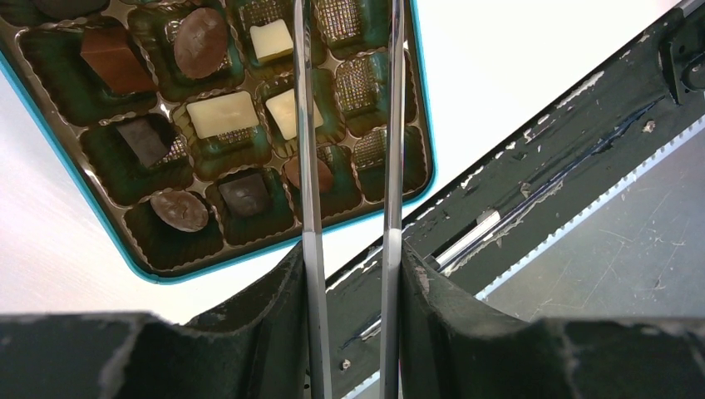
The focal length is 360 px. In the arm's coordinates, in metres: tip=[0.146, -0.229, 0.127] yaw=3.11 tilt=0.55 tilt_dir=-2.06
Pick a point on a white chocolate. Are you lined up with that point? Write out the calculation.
White chocolate: at (224, 114)
Where the gripper would land: (310, 164)
Gap right in the picture ≈ -0.051 m
Gap up in the picture ≈ 0.041 m
Picture right, in the arm's axes = (cos(yaw), sin(yaw)) = (cos(3.11), sin(3.11)) = (-1.000, 0.032)
Picture up, in the arm's axes = (-sin(yaw), cos(yaw)) = (-0.032, -1.000)
Move = gap right × picture right + gap up × picture up = -0.051 × (-1.000, 0.032) + 0.041 × (-0.032, -1.000) = (0.050, -0.043) m
Goal = tip + move = (0.146, -0.229) + (0.050, -0.043) = (0.196, -0.272) m
Distance to move = √(0.050² + (-0.043)²) = 0.066 m
Lined up (within 0.02 m)? 0.066 ≥ 0.02, so no
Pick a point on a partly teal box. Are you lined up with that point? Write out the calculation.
Partly teal box: at (76, 108)
Where the gripper would land: (310, 164)
Gap right in the picture ≈ -0.116 m
Gap up in the picture ≈ 0.050 m
Picture right, in the arm's axes = (cos(yaw), sin(yaw)) = (cos(3.11), sin(3.11)) = (-1.000, 0.032)
Picture up, in the arm's axes = (-sin(yaw), cos(yaw)) = (-0.032, -1.000)
Move = gap right × picture right + gap up × picture up = -0.116 × (-1.000, 0.032) + 0.050 × (-0.032, -1.000) = (0.114, -0.054) m
Goal = tip + move = (0.146, -0.229) + (0.114, -0.054) = (0.260, -0.283) m
Distance to move = √(0.114² + (-0.054)²) = 0.126 m
Lined up (within 0.02 m)? 0.126 ≥ 0.02, so no
